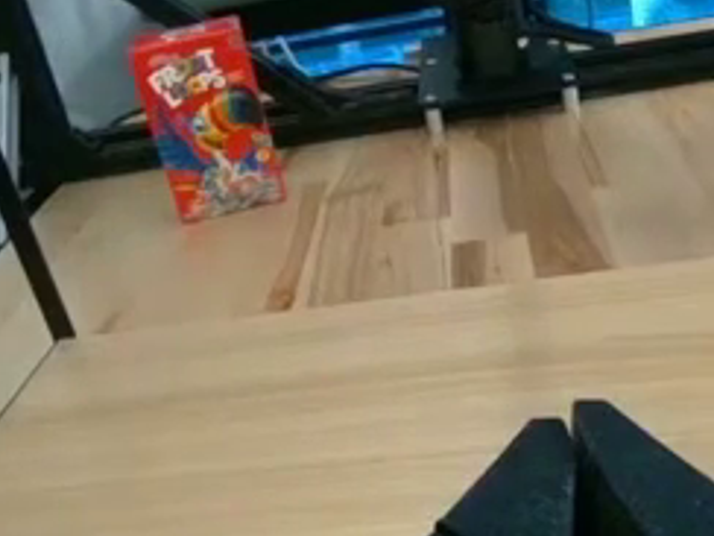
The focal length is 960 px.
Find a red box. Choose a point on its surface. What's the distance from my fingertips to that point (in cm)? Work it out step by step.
Where the fingertips would meet: pixel (571, 442), depth ≈ 10.9 cm
Red box: pixel (206, 118), depth ≈ 62.4 cm
Ahead = object depth − fingertip depth = 62.4 − 10.9 = 51.5 cm
Right of the fingertips ≈ -18.9 cm
Down from the fingertips ≈ -12.4 cm
Total distance = √(ahead² + right² + down²) = √(51.5² + (-18.9)² + (-12.4)²) = 56.2 cm
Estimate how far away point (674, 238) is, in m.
0.523
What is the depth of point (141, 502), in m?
0.314
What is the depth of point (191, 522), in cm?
30.2
